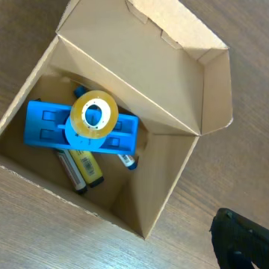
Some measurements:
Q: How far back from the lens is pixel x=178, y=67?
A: Roughly 32.5 centimetres.
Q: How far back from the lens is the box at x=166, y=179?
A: Roughly 29.2 centimetres.
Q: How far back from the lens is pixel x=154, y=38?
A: Roughly 31.9 centimetres.
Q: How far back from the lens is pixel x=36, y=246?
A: Roughly 31.0 centimetres.
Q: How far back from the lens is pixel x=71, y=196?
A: Roughly 27.9 centimetres.
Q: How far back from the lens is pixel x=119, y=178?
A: Roughly 35.7 centimetres.
